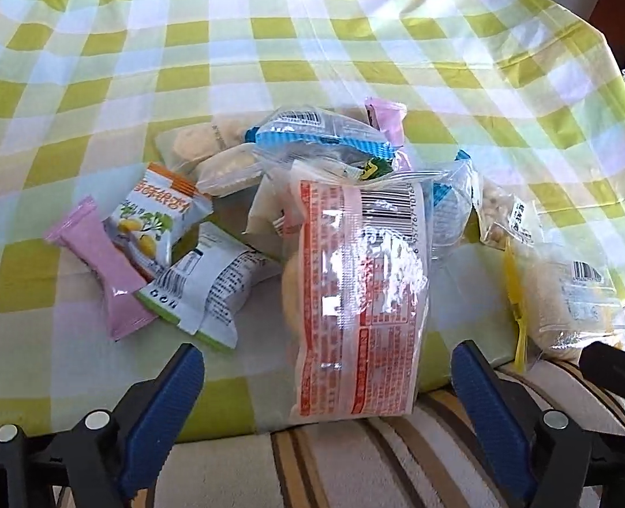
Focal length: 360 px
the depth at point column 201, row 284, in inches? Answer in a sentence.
Seen from the camera, point column 201, row 284 lies at a depth of 6.6 in.

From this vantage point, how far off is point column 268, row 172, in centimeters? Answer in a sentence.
Along the camera's viewing axis, point column 268, row 172 is 17.9 cm out.

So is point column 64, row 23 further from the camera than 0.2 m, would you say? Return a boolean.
True

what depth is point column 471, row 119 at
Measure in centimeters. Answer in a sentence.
Point column 471, row 119 sits 35.3 cm from the camera.

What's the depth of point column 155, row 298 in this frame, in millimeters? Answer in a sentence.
Point column 155, row 298 has a depth from the camera of 172 mm.

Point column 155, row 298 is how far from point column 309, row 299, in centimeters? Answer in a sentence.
Point column 155, row 298 lies at a distance from point column 309, row 299 of about 9.1 cm.

